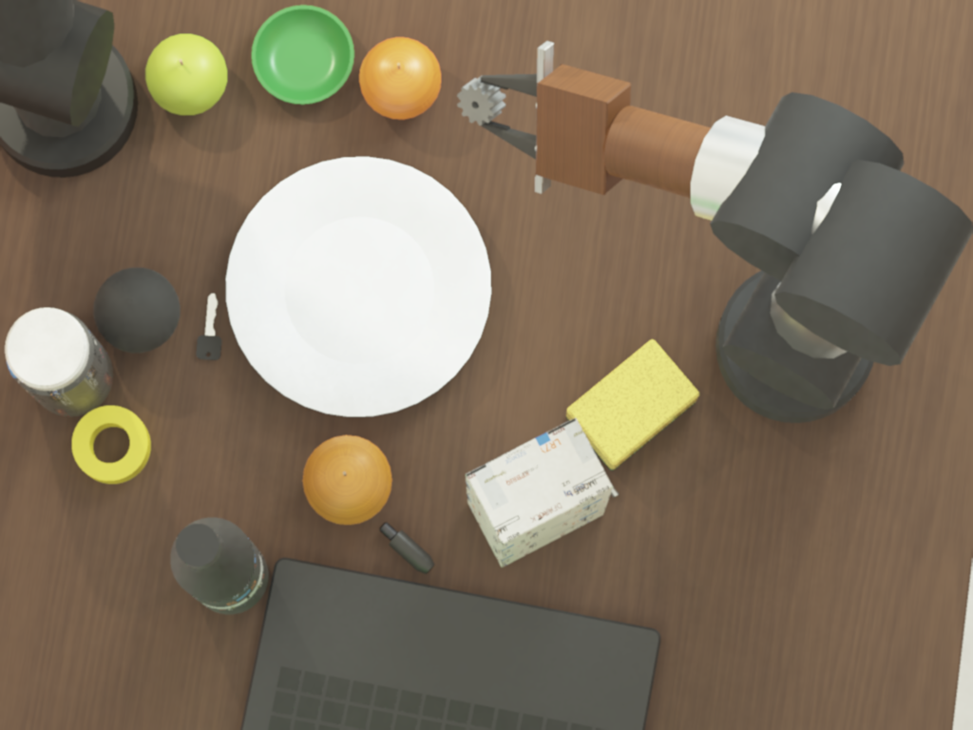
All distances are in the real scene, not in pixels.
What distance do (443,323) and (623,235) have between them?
0.530 ft

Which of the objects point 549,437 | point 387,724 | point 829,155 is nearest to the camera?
point 829,155

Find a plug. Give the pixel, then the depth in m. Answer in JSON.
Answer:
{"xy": [408, 548], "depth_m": 2.043}

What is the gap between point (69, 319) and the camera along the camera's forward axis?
1.960 metres

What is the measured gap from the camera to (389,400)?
2.060 metres

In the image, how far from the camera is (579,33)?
2131mm

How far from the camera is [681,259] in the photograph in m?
2.098

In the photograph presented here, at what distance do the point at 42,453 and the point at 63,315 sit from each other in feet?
0.521

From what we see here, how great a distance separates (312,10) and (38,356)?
0.375 meters

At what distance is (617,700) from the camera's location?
79.78 inches

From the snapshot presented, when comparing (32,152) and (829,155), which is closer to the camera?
(829,155)

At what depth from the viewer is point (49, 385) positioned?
6.404 ft

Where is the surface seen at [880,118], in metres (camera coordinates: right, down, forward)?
(0.317, -0.198, 2.118)

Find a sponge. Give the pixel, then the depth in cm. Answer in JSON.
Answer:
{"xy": [633, 404], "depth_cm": 204.3}

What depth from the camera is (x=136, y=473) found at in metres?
2.065

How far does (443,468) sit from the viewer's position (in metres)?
2.070

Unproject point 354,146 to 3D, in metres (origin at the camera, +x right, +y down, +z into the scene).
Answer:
(-0.106, -0.175, 2.115)

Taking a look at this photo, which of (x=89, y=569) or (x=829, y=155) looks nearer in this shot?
(x=829, y=155)

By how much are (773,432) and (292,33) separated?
502mm
